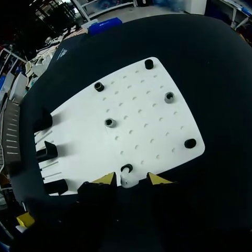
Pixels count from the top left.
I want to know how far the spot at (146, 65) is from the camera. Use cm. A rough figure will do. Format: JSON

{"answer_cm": 14}

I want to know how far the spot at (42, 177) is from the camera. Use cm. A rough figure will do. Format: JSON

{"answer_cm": 18}

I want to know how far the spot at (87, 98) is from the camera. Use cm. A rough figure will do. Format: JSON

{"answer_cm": 16}

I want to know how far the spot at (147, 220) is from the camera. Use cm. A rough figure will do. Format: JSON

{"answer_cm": 12}

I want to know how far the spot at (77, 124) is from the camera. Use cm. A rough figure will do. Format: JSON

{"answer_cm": 16}

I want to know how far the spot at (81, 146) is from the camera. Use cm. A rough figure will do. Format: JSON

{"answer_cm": 15}

